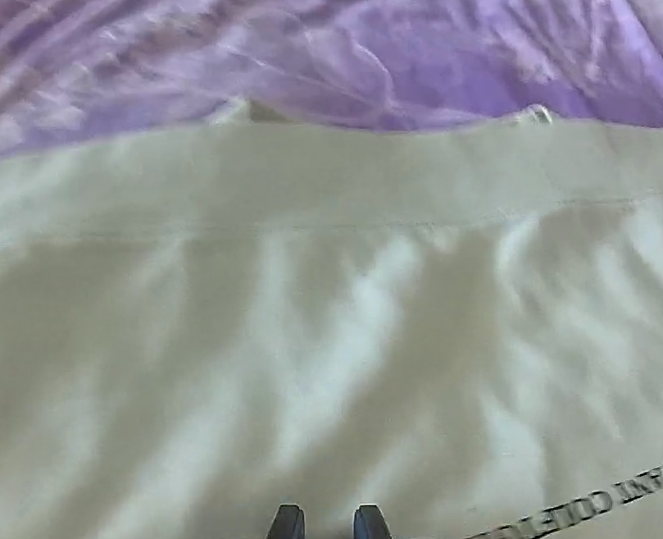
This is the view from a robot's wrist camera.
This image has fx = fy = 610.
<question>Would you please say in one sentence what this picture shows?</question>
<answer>The picture shows a cream-coloured fabric item with a stitched hem and some dark printed lettering, lying on a shiny purple cloth.</answer>
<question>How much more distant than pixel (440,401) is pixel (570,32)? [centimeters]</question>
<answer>21.6</answer>
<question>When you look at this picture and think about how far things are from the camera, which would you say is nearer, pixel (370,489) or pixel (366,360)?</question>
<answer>pixel (370,489)</answer>
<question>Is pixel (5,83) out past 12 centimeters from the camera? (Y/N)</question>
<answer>Y.</answer>
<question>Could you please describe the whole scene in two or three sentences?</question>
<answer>A pale cream piece of fabric with a wide stitched band along its top edge fills most of the view, with soft folds catching the light. Part of a line of dark printed capital letters appears at the lower right, and wrinkled purple cloth shows along the top. Two dark gripper tips are visible at the bottom edge.</answer>
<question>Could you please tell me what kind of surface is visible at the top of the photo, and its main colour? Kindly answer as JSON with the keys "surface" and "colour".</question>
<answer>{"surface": "wrinkled, shiny cloth", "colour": "purple"}</answer>
